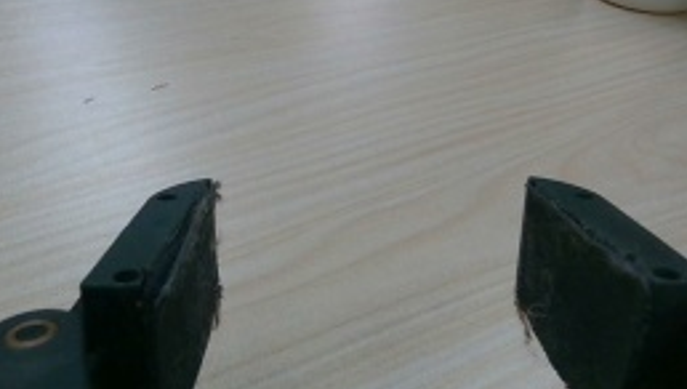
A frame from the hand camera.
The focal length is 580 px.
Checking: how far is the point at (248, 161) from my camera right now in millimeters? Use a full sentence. The camera is separated from the point at (248, 161) by 227 mm.
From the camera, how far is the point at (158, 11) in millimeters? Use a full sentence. In this image, the depth of the point at (158, 11) is roughly 341 mm.
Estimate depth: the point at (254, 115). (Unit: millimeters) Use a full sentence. In camera coordinates, the point at (254, 115) has a depth of 254 mm.
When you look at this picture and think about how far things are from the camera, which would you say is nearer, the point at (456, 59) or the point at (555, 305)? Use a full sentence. Of the point at (456, 59) and the point at (555, 305), nearest the camera position is the point at (555, 305).
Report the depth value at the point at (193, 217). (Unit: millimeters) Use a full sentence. Measured from the camera, the point at (193, 217) is 89 mm away.
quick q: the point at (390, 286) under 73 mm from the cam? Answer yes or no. No
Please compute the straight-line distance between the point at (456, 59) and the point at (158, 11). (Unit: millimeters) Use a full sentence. In the real scene, the point at (456, 59) and the point at (158, 11) are separated by 179 mm, point to point.
